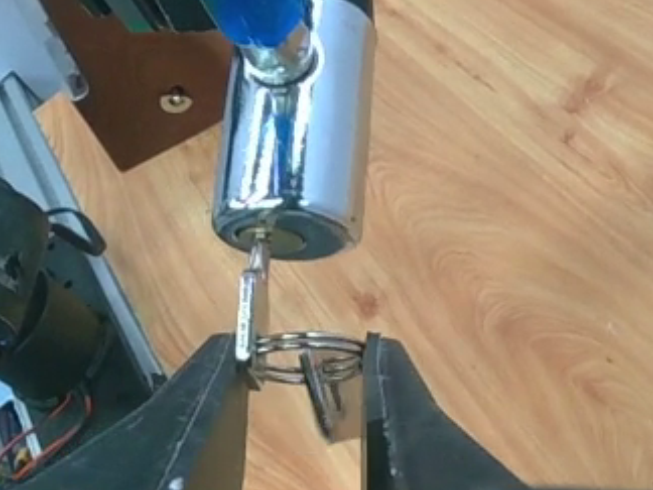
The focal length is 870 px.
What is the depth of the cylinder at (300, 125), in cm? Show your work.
Physical size ~ 2.3 cm
Edge pixels: (225, 120), (367, 131)
Size in pixels = sqrt((367 - 225)**2 + (131 - 120)**2) = 142 px
Distance from the camera = focal length * physical size / size in pixels = 870 * 2.3 / 142 = 14.1 cm
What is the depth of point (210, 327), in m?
0.499
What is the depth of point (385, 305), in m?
0.459
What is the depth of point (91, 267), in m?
0.556
